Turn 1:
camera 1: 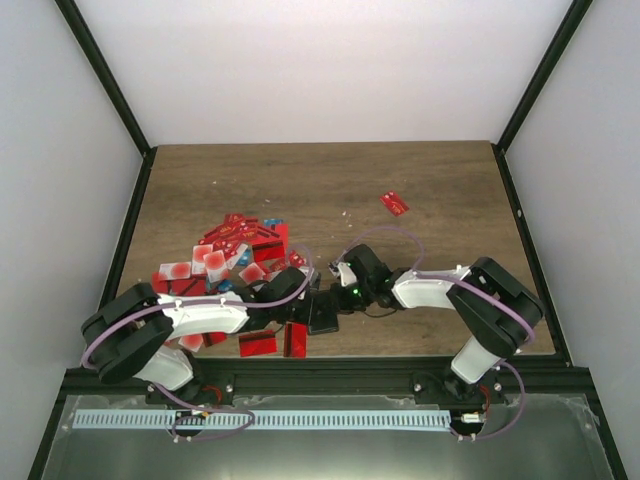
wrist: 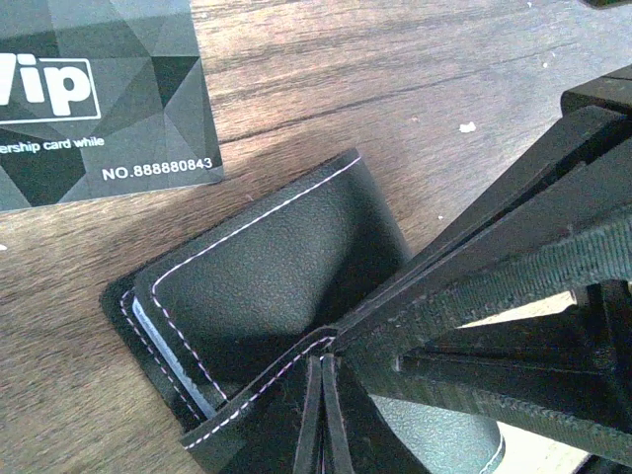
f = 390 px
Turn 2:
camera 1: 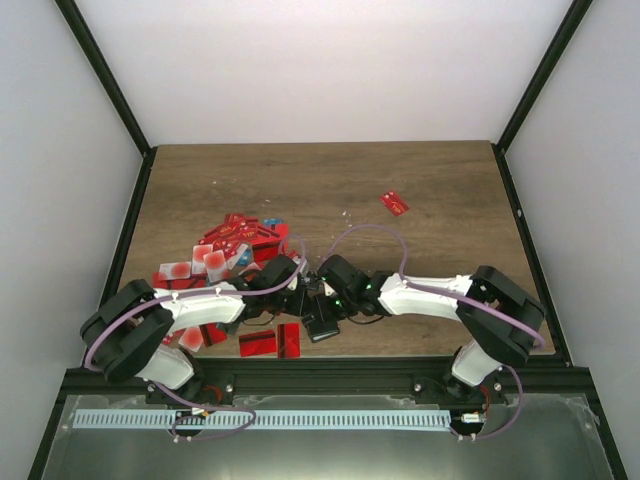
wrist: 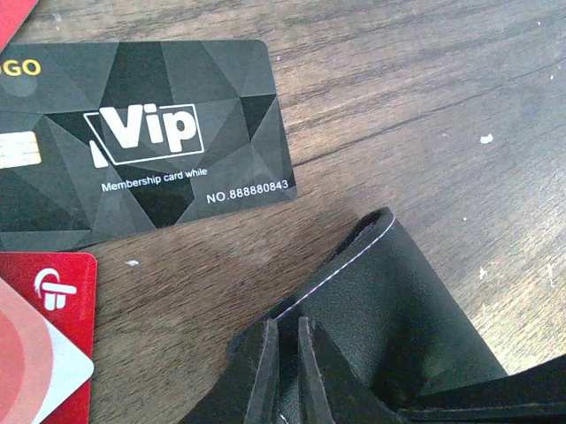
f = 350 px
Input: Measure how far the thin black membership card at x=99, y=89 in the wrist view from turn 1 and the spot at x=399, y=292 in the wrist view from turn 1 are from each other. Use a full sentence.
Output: The estimated distance from the spot at x=399, y=292 in the wrist view from turn 1 to the thin black membership card at x=99, y=89 in the wrist view from turn 1 is 8.9 cm.
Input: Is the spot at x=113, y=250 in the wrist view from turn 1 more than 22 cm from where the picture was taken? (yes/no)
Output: no
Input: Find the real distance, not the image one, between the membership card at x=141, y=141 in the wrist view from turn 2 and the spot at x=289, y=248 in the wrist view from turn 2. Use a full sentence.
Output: The membership card at x=141, y=141 in the wrist view from turn 2 and the spot at x=289, y=248 in the wrist view from turn 2 are 5.6 cm apart.
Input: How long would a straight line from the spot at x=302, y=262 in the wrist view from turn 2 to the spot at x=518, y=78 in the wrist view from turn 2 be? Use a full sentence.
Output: The straight-line distance between the spot at x=302, y=262 in the wrist view from turn 2 and the spot at x=518, y=78 in the wrist view from turn 2 is 14.3 cm.
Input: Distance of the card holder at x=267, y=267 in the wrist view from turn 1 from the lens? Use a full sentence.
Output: In camera coordinates, the card holder at x=267, y=267 in the wrist view from turn 1 has a depth of 10.1 cm.
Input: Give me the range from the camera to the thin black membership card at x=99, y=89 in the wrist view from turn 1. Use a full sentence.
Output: The distance from the camera to the thin black membership card at x=99, y=89 in the wrist view from turn 1 is 9.6 cm.
